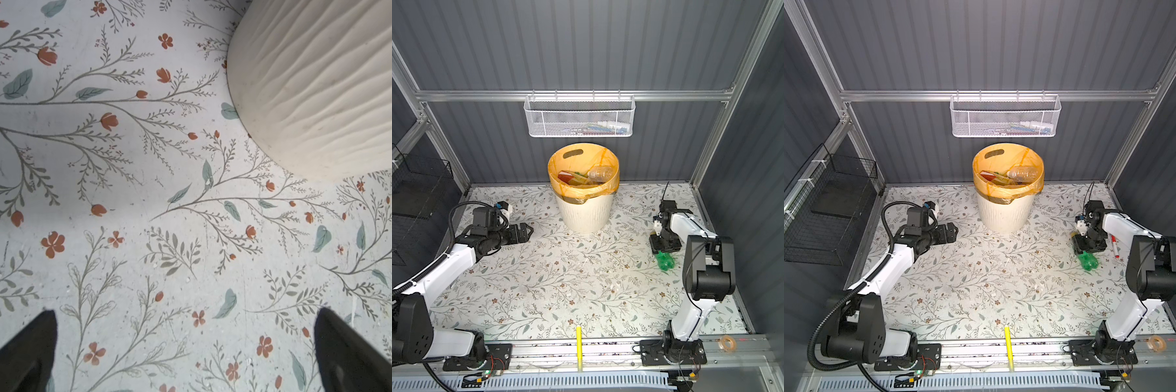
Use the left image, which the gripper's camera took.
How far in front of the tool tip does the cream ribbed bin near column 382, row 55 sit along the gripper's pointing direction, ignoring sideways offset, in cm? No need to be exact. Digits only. 11
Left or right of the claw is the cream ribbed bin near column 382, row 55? right
